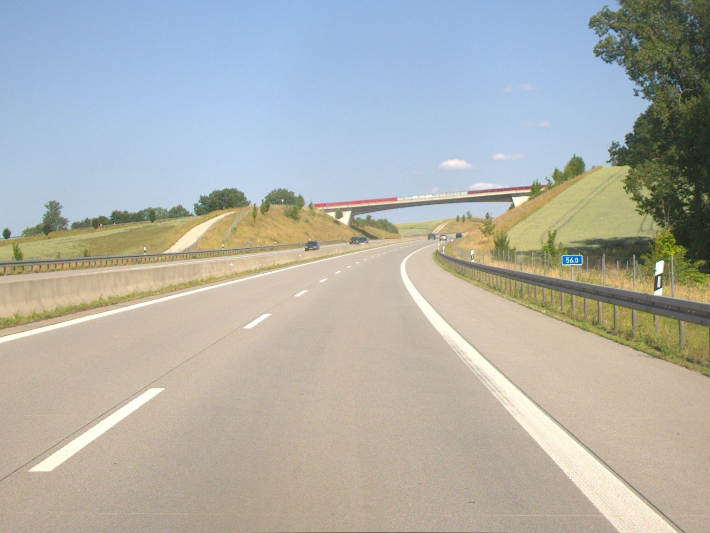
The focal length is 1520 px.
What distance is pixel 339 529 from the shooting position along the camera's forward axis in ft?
27.2

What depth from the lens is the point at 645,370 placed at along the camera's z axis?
18.8m

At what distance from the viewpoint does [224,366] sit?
1916 cm

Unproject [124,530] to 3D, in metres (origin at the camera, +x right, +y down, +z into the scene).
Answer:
(-1.25, 1.42, 8.23)

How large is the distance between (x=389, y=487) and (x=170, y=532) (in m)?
1.96

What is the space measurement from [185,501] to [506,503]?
191 cm

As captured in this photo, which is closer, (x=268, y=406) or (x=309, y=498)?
(x=309, y=498)

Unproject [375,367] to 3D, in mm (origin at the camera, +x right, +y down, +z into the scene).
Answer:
(257, 1261, 19175)

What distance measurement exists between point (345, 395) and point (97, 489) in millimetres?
6189

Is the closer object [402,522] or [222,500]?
[402,522]

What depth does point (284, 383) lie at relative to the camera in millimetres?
16842

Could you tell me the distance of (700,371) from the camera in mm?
18684

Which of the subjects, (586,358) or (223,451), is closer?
(223,451)

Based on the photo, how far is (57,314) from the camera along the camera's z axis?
31117 millimetres

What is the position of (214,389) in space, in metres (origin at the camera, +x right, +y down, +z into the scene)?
(-1.50, 1.30, 16.25)

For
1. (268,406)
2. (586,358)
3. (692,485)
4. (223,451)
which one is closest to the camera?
(692,485)

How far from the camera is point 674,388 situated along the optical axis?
54.0ft

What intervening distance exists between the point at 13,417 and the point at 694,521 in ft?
22.9

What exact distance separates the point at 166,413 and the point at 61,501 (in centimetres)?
472

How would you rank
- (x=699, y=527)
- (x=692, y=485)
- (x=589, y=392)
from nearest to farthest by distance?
(x=699, y=527) → (x=692, y=485) → (x=589, y=392)

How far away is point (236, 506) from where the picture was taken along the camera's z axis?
9.02 m

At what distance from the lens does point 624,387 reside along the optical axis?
1659 centimetres

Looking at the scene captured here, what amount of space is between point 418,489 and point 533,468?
1.24 m
